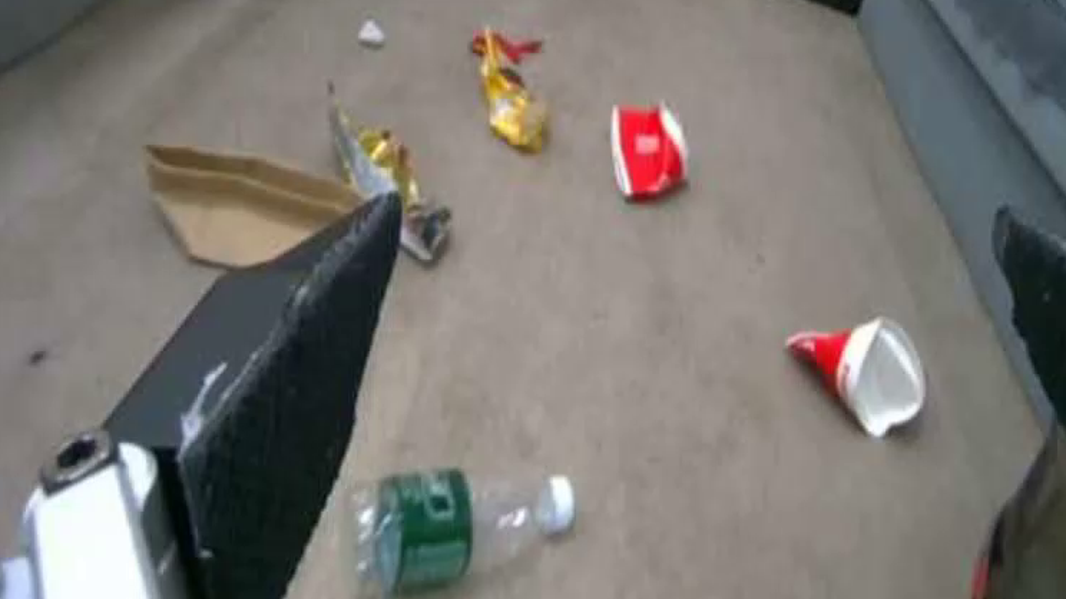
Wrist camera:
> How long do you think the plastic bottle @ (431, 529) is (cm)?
Probably 16.4 centimeters.
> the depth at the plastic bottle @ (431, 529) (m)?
Maybe 0.465 meters.
